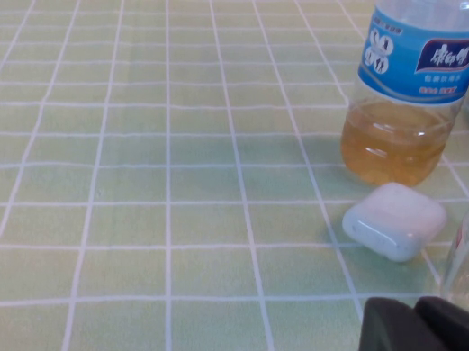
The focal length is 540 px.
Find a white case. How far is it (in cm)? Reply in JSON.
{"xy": [394, 220], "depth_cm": 30.0}
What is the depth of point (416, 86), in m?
0.30
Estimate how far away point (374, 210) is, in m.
0.31
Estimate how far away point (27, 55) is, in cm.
48.7
